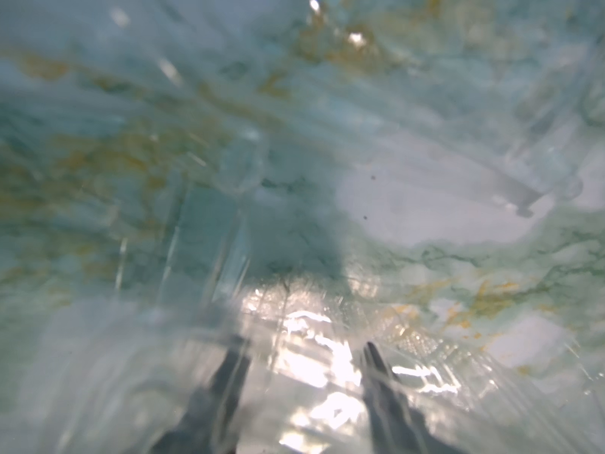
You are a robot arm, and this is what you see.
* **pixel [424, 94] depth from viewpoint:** 7.2cm.
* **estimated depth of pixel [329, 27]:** 6.2cm.
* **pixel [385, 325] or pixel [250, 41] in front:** Pixel [250, 41].
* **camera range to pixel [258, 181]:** 7.4cm.
